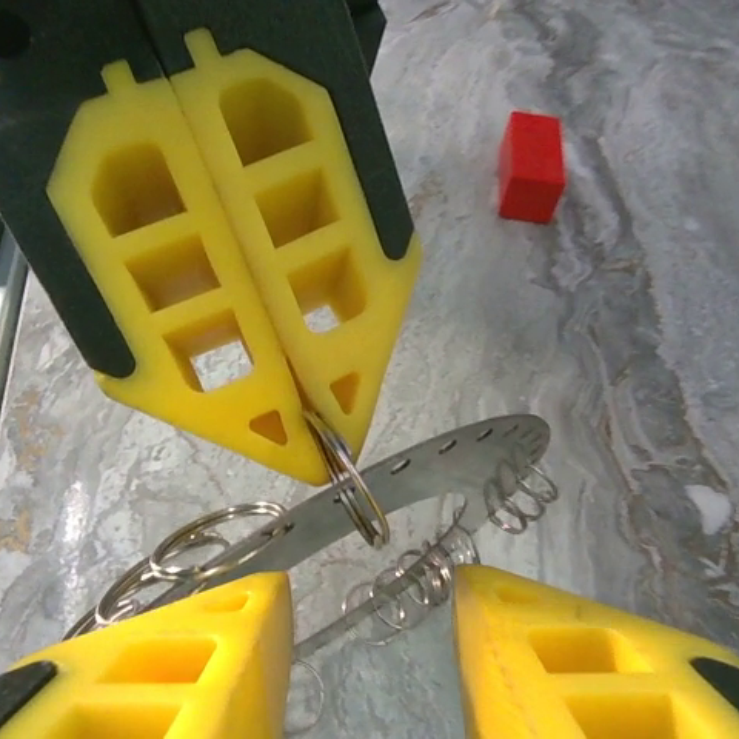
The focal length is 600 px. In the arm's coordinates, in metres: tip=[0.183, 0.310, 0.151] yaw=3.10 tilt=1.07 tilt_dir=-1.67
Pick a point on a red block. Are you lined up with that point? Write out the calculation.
Red block: pixel (530, 162)
Spot straight below the gripper: (331, 705)
Offset right in the image ≈ 0.099 m
Offset up in the image ≈ 0.252 m
Image right, in the arm's axes = (cos(yaw), sin(yaw)) = (cos(3.10), sin(3.10)) = (-0.999, 0.042)
Image up, in the arm's axes = (-sin(yaw), cos(yaw)) = (-0.042, -0.999)
Move = offset right × image right + offset up × image up = 0.099 × (-0.999, 0.042) + 0.252 × (-0.042, -0.999) = (-0.109, -0.248) m
Goal = tip + move = (0.183, 0.310) + (-0.109, -0.248) = (0.074, 0.062) m
Length of the move = √((-0.109)² + (-0.248)²) = 0.271 m
Lined up (within 0.02 m)? 0.271 ≥ 0.02, so no
